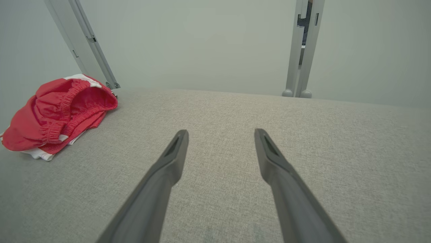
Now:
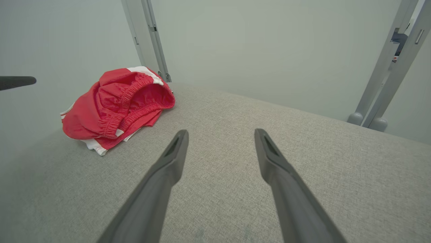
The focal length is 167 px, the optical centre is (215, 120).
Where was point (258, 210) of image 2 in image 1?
[188, 166]
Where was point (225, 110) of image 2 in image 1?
[166, 102]
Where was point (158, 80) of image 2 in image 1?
[96, 83]
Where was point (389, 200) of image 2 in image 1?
[285, 138]
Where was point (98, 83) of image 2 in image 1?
[35, 96]
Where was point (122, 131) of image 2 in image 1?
[66, 136]
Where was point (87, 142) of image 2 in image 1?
[32, 153]
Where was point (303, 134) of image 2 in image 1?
[229, 108]
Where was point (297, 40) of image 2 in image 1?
[227, 35]
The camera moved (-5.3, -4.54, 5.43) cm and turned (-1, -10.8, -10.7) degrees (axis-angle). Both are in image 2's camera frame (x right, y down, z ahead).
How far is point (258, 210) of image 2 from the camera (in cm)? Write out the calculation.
In image 1: (188, 166)
Lens distortion: small
With the camera's turn undone = (188, 166) rotated by (1, 10.8, 10.7) degrees = (212, 159)
Disparity in y = 159 - 210 = -51 px
Pixels from centre = 159 - 120 = 39 px
Depth = (focal length × move down - pixels from centre × move ahead) / disparity = (167 × (-4.54) - 39 × 5.43) / (-51) = (-758.18 - 211.77) / (-51) = -969.95 / (-51) = 19.0 cm
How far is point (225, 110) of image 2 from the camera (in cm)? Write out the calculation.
In image 1: (166, 102)
Lens distortion: small
With the camera's turn undone = (166, 102) rotated by (1, 10.8, 10.7) degrees = (203, 94)
Disparity in x = 203 - 225 = -22 px
Pixels from centre = 203 - 215 = -12 px
Depth = (focal length × move right - pixels from centre × move ahead) / disparity = (167 × (-5.3) - (-12) × 5.43) / (-22) = (-885.1 - (-65.16)) / (-22) = -819.94 / (-22) = 37.3 cm
